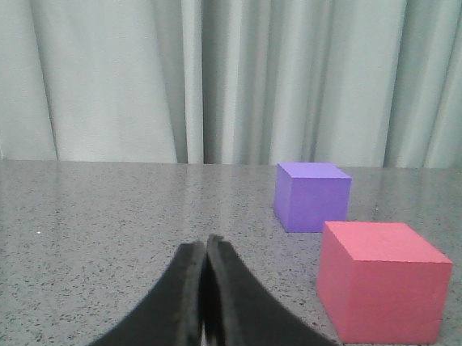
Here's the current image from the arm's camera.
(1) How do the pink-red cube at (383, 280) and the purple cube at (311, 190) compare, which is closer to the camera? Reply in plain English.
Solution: For the pink-red cube at (383, 280) versus the purple cube at (311, 190), closer to the camera is the pink-red cube.
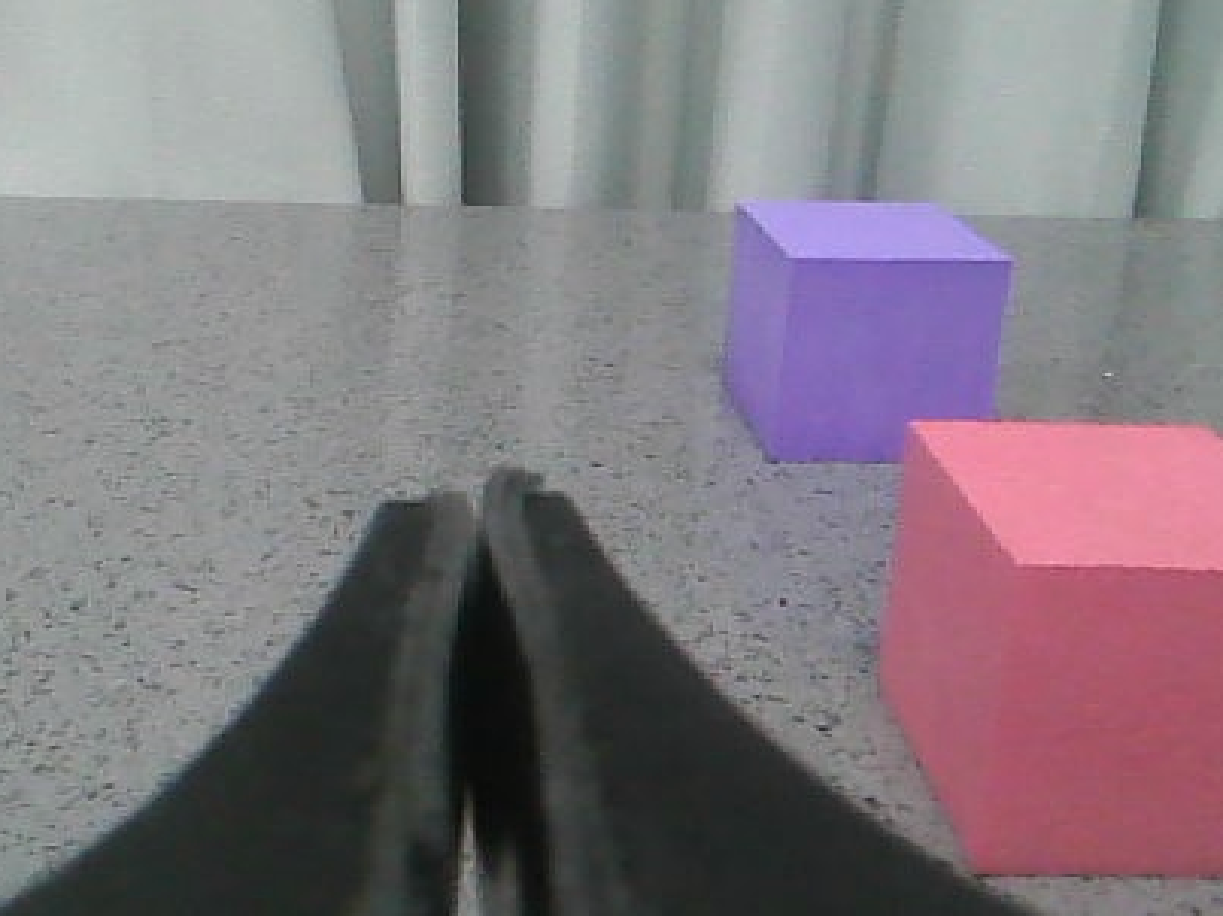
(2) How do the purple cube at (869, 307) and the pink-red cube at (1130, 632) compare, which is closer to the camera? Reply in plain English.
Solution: For the purple cube at (869, 307) versus the pink-red cube at (1130, 632), closer to the camera is the pink-red cube.
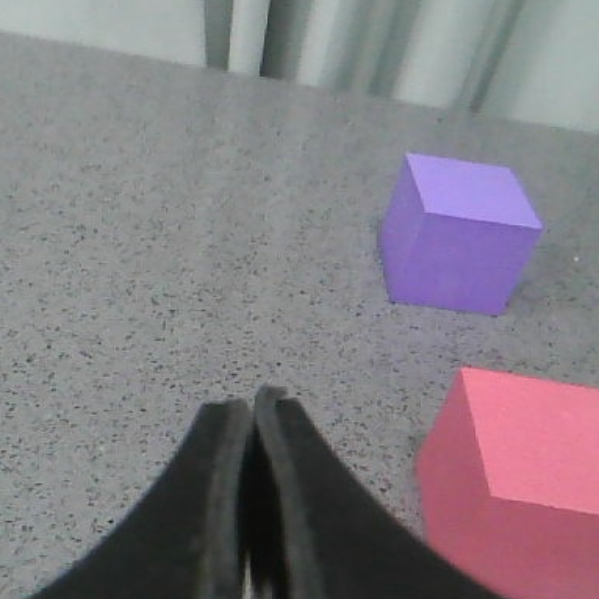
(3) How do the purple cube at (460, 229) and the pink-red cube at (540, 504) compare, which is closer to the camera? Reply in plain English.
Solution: For the purple cube at (460, 229) versus the pink-red cube at (540, 504), closer to the camera is the pink-red cube.
